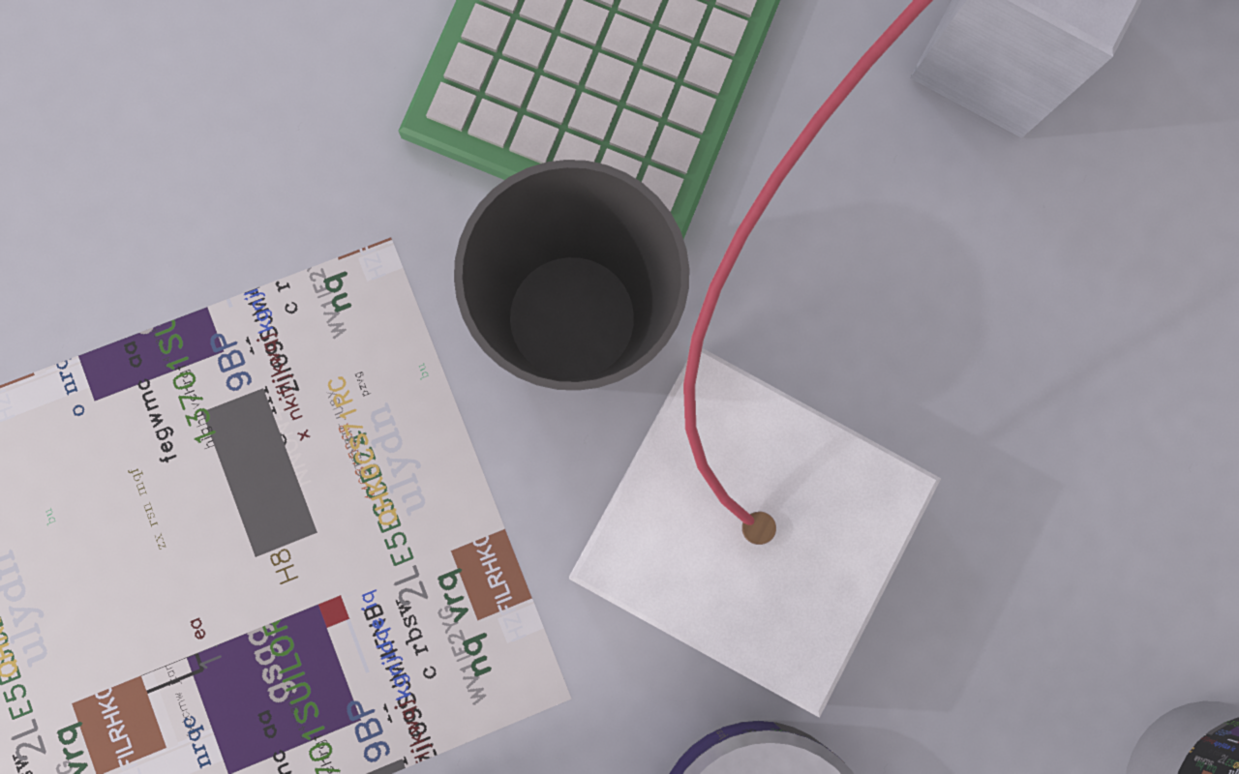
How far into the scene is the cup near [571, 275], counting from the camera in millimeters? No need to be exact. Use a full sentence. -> The cup near [571, 275] has a depth from the camera of 525 millimeters.
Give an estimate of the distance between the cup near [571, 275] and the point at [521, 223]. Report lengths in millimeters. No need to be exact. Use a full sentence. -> Measured in 3D, the distance from the cup near [571, 275] to the point at [521, 223] is 57 millimeters.
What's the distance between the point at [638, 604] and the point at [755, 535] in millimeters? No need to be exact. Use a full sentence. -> Taking depth into account, the point at [638, 604] and the point at [755, 535] are 52 millimeters apart.
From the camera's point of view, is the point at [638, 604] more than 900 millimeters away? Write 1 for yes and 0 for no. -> 0
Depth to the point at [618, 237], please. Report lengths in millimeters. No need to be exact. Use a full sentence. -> The point at [618, 237] lies at roughly 489 millimeters from the camera.
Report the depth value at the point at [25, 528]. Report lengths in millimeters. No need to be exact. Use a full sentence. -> The camera is separated from the point at [25, 528] by 506 millimeters.
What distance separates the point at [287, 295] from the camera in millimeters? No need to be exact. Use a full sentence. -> The point at [287, 295] sits 523 millimeters from the camera.
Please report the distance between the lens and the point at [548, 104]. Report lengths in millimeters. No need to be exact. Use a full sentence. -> The image puts the point at [548, 104] at a depth of 520 millimeters.
